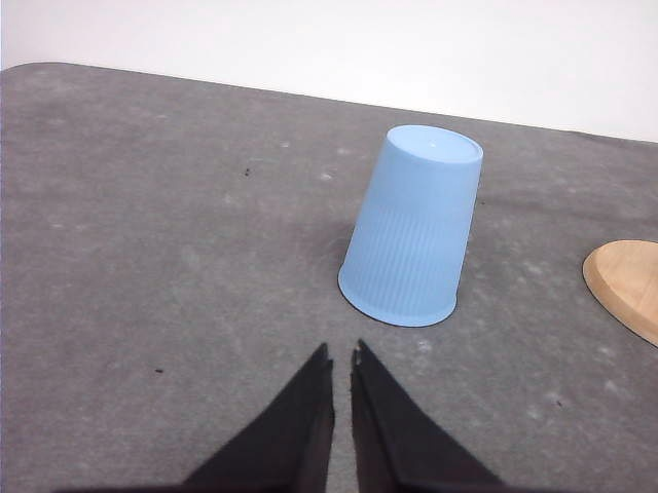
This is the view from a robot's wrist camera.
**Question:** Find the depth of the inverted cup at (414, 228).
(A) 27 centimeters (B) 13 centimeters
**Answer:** A

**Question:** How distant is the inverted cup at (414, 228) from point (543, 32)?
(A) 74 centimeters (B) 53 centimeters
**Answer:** B

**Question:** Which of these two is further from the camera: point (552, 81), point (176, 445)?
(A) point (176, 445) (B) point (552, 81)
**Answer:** B

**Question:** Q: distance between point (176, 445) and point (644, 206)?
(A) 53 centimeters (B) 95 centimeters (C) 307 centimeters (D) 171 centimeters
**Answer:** A

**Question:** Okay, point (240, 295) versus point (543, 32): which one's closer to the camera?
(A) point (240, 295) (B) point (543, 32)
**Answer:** A

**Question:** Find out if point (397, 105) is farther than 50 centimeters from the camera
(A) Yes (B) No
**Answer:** A

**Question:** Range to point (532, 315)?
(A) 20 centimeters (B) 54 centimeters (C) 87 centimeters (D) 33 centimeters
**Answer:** D

